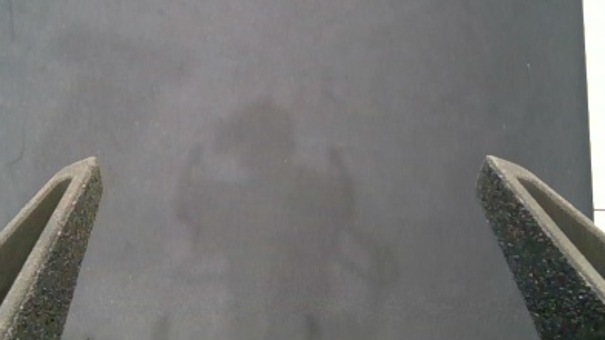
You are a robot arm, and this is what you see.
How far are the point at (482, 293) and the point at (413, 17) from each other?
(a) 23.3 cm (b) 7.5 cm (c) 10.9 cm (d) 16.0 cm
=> a
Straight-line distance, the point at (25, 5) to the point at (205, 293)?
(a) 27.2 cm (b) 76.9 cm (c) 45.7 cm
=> a
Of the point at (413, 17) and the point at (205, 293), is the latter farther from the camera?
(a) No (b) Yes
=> a
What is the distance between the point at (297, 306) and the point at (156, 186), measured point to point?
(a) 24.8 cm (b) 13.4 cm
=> b
